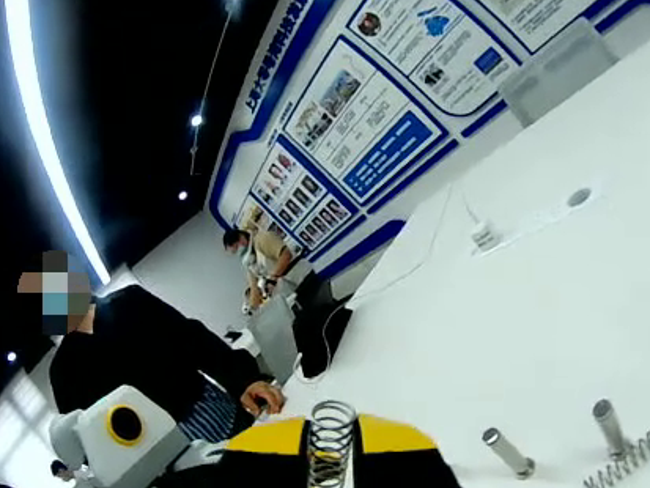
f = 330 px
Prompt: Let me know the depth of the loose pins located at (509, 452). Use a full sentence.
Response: The range from the camera to the loose pins located at (509, 452) is 0.15 m.

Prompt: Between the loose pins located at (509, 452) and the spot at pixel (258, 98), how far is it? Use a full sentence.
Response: The distance separating the spot at pixel (258, 98) and the loose pins located at (509, 452) is roughly 3.28 m.

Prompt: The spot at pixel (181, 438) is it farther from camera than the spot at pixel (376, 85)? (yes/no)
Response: No.

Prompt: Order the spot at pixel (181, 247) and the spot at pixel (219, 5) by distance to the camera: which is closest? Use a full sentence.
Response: Looking at the spot at pixel (181, 247) and the spot at pixel (219, 5), the camera sits closer to the spot at pixel (219, 5).

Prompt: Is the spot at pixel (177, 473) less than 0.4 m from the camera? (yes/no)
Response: Yes.

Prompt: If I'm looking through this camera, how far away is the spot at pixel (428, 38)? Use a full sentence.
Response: In camera coordinates, the spot at pixel (428, 38) has a depth of 1.77 m.

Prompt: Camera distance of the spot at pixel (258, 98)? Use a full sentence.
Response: The range from the camera to the spot at pixel (258, 98) is 2.95 m.

